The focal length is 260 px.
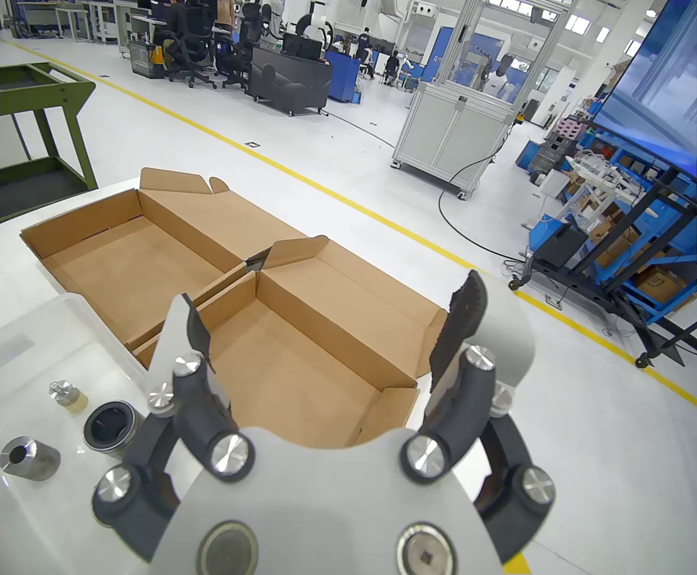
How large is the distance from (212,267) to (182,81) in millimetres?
4257

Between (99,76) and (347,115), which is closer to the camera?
(99,76)

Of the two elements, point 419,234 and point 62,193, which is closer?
point 62,193

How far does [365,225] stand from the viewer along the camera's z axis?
73.58 inches

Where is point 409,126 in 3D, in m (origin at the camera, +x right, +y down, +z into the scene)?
(0.709, -1.551, 2.642)

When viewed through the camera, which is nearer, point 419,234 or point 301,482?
point 301,482

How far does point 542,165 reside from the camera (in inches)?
159.03

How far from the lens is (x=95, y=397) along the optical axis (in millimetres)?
330

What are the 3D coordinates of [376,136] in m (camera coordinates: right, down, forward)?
(0.510, -1.976, 3.652)

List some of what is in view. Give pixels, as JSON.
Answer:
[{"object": "black ring", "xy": [111, 424]}, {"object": "metal cylinder", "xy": [29, 458]}]

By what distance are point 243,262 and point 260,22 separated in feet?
14.312

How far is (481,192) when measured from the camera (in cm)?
299.6

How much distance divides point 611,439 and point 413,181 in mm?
2484

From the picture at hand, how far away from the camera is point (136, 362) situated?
0.924 feet

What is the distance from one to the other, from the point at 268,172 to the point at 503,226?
2225 mm

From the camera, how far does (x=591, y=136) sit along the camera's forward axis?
3658mm

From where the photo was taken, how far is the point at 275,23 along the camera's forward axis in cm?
312.0

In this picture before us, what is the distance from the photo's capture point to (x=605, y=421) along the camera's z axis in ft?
3.873
